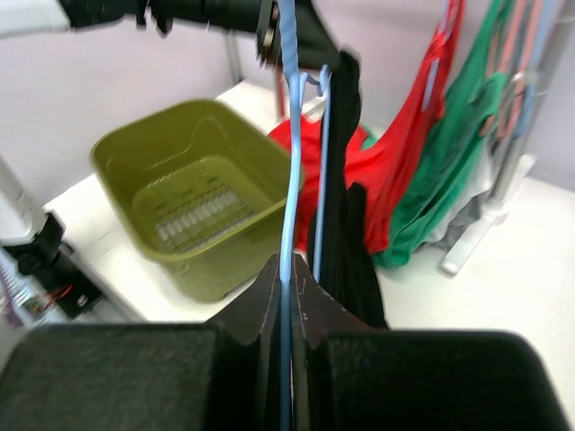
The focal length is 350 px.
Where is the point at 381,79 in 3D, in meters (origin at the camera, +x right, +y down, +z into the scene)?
(0.227, -0.344, 0.852)

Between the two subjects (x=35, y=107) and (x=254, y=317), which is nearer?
(x=254, y=317)

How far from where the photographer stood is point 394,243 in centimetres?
56.5

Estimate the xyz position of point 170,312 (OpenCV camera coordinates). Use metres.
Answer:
(-0.200, 0.157, 0.591)

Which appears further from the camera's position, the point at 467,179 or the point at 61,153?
the point at 61,153

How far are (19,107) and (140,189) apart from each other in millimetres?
300

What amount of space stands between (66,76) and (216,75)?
44.6cm

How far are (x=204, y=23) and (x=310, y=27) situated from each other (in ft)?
0.350

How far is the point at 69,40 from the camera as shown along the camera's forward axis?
0.755 meters

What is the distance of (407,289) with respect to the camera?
0.588 m

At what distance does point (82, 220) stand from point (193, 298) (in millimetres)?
369

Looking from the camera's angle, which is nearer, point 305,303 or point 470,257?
point 305,303

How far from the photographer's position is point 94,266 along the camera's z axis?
67.1 cm

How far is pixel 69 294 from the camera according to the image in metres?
0.611

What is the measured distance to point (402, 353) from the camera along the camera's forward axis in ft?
0.106

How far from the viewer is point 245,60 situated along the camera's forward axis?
111.2cm

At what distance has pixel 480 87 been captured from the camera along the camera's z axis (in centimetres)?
41.9
